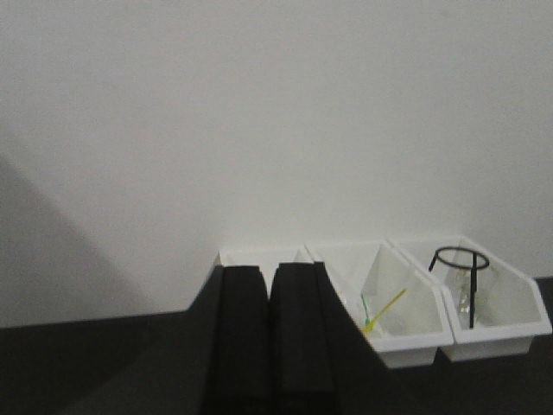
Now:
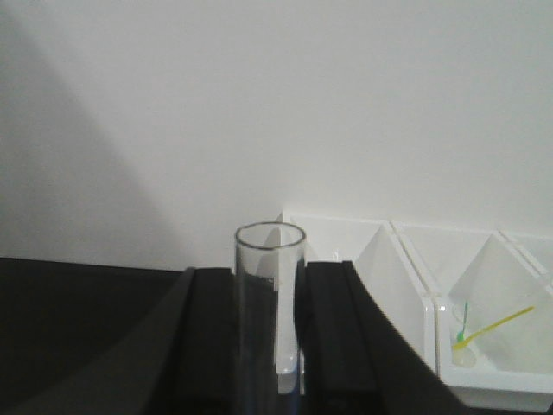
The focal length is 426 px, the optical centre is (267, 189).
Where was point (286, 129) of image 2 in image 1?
[212, 185]
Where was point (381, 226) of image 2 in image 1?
[298, 250]
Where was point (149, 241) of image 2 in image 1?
[110, 296]
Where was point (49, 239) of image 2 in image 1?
[20, 309]
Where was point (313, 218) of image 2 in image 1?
[245, 252]
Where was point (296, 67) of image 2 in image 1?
[213, 139]
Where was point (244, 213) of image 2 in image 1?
[189, 257]
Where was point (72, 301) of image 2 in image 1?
[50, 358]
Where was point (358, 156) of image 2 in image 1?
[271, 198]
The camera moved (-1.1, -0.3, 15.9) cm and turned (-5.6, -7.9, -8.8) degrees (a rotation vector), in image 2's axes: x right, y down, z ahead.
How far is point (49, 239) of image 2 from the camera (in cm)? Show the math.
In image 1: (20, 309)
Lens distortion: small
Corrected for the turn = (20, 309) rotated by (5.6, 7.9, 8.8) degrees = (86, 227)
Disparity in x = 86 − 49 = 37 px
Pixels from centre = 86 − 267 = -181 px
Depth = (focal length × move right − pixels from centre × move ahead) / disparity = (426 × (-1.1) − (-181) × 15.9) / 37 = (-468.6 − (-2877.9)) / 37 = 2409.3 / 37 = 65.1 cm
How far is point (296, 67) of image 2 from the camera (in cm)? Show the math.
In image 1: (213, 139)
Lens distortion: small
Corrected for the turn = (213, 139) rotated by (5.6, 7.9, 8.8) degrees = (283, 93)
Disparity in y = 93 − 67 = 26 px
Pixels from centre = 93 − 189 = -96 px
Depth = (focal length × move down − pixels from centre × move ahead) / disparity = (426 × (-0.3) − (-96) × 15.9) / 26 = (-127.8 − (-1526.4)) / 26 = 1398.6 / 26 = 53.8 cm
